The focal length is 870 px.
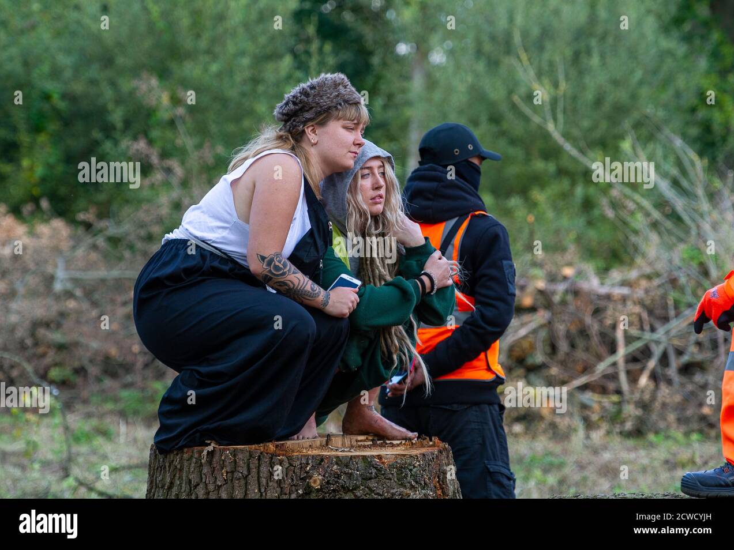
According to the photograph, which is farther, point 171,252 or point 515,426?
point 515,426

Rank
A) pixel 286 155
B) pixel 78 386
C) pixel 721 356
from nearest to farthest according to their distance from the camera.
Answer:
1. pixel 286 155
2. pixel 721 356
3. pixel 78 386

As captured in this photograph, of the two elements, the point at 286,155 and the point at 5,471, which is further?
the point at 5,471

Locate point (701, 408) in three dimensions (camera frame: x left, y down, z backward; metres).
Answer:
(-3.20, 1.28, -8.29)

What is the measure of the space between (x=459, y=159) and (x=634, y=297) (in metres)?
5.01

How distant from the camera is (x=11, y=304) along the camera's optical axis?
9422mm

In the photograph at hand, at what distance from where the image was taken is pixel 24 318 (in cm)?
942

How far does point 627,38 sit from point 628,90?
117 cm

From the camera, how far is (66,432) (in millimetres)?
6347

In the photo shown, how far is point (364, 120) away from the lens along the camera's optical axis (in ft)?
11.8

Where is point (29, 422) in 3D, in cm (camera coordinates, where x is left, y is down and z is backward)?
(348, 152, -891)

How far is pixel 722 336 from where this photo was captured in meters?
8.08

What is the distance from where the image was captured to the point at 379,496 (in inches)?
131

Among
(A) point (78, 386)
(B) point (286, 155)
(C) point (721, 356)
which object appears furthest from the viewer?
(A) point (78, 386)

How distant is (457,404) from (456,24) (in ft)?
51.4

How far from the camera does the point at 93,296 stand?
10.3m

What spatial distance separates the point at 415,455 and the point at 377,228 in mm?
986

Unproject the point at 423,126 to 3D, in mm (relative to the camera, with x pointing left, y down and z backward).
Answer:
(-1200, -3138, -18299)

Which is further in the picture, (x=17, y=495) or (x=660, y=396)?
(x=660, y=396)

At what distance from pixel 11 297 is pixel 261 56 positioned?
25.4ft

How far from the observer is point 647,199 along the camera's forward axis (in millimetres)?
12211

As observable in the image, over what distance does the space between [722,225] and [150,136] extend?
1074cm

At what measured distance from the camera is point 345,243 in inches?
148
